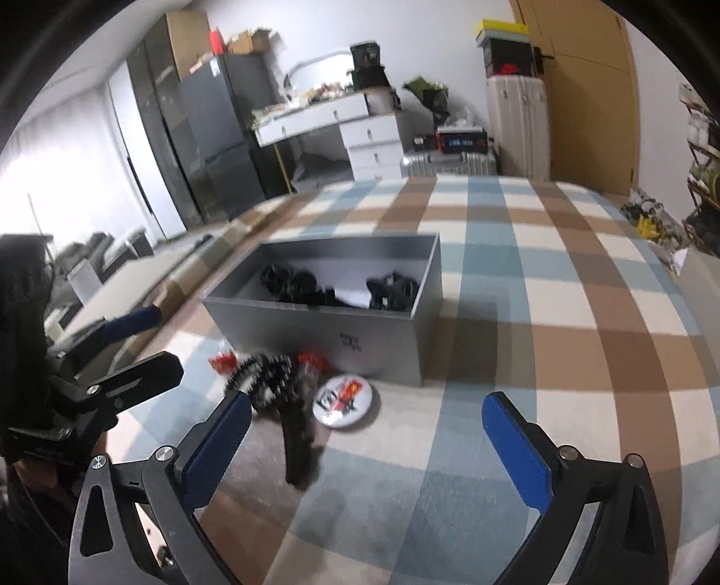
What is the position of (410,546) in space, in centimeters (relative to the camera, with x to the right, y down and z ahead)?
(2.1, 12.0, 10.4)

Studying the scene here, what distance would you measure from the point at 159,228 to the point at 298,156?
196.3cm

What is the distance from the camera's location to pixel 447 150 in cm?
108.8

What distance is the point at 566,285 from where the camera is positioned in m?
0.217

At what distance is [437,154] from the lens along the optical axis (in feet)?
3.700

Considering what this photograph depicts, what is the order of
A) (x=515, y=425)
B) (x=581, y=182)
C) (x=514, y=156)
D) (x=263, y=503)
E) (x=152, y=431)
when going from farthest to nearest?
1. (x=581, y=182)
2. (x=514, y=156)
3. (x=152, y=431)
4. (x=263, y=503)
5. (x=515, y=425)

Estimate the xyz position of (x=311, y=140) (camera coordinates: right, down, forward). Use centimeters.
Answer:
(-45.1, -135.8, 185.5)

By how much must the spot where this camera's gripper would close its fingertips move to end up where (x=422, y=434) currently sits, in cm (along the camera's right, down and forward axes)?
(3.1, 3.6, 2.4)

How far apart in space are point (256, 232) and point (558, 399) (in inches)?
20.14

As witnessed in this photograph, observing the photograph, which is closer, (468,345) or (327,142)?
(468,345)

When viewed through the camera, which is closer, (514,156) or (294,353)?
(294,353)

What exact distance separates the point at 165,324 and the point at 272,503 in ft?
1.008

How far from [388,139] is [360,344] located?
1.524 meters

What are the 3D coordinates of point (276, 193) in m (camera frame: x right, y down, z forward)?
(-0.689, -0.888, 1.857)

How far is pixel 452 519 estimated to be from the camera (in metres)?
0.110

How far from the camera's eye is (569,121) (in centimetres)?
112.4

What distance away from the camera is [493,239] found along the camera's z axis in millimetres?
299

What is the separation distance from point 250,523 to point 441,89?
1.851 metres

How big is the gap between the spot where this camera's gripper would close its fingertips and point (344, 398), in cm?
5.5

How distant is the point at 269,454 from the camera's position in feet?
0.523

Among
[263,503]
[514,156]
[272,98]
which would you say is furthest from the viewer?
[272,98]

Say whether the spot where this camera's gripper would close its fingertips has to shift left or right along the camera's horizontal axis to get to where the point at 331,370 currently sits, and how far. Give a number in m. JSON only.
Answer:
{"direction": "left", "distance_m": 0.028}

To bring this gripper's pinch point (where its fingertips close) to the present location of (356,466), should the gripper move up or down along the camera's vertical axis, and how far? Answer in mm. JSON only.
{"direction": "down", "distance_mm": 54}

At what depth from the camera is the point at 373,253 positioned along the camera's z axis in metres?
0.236

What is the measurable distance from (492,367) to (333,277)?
16.3cm

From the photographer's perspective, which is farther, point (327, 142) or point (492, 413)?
point (327, 142)

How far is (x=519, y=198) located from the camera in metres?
0.382
